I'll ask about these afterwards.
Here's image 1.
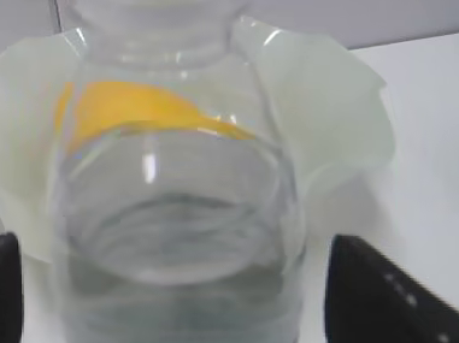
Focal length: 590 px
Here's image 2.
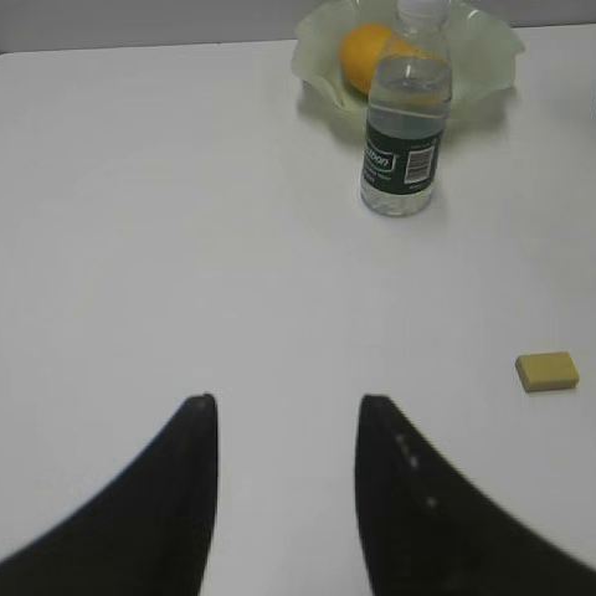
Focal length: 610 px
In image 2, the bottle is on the right.
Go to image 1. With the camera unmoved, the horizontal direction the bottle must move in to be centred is right.
